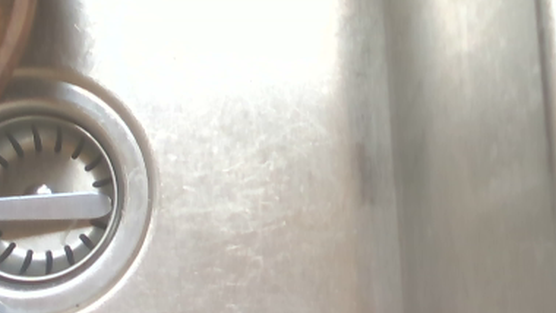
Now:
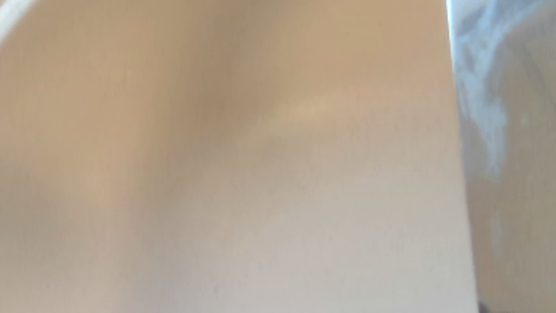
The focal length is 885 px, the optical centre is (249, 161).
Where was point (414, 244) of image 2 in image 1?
out of view
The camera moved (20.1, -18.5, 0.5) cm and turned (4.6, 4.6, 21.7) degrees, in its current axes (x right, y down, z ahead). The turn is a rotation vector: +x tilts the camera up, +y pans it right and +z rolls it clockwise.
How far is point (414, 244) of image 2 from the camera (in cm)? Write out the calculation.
In image 1: out of view, so can't triangulate
Depth by eye: about 22.1 cm
